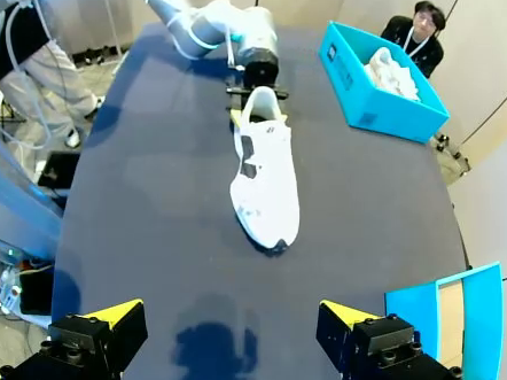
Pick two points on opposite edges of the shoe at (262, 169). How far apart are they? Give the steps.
Physical span ≈ 9.7 cm
Edges: (237, 172), (293, 166)
Span in pixels = √((293 − 237)² + (172 − 166)²) = 56 px
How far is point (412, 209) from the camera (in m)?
0.464
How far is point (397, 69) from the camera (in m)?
0.513
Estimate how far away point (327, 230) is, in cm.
43.3
